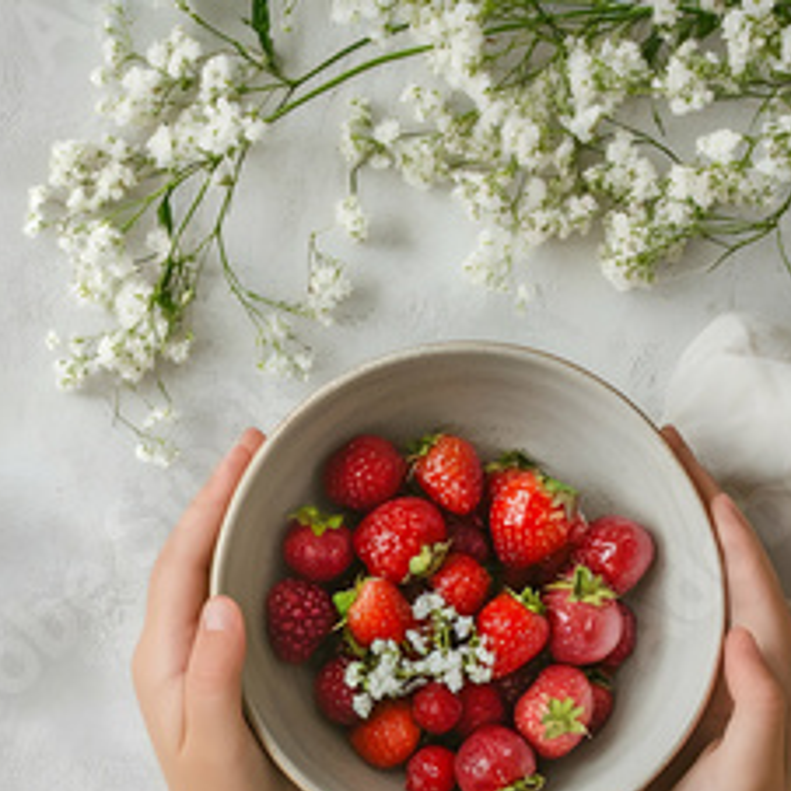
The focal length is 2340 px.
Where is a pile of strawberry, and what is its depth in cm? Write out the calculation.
Pixel: (456, 614)
Edges: (323, 484), (586, 736)
Apparent span = sqrt((586 - 323)^2 + (736 - 484)^2) = 364 px
Actual span ≈ 12.0 cm
Distance from the camera = focal length * actual span / apparent span = 2340 * 12.0 / 364 = 77.1 cm
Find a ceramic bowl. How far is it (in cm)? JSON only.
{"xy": [565, 453], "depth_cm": 78.8}
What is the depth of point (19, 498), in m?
0.86
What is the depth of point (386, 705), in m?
0.77
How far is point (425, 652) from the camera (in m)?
0.77
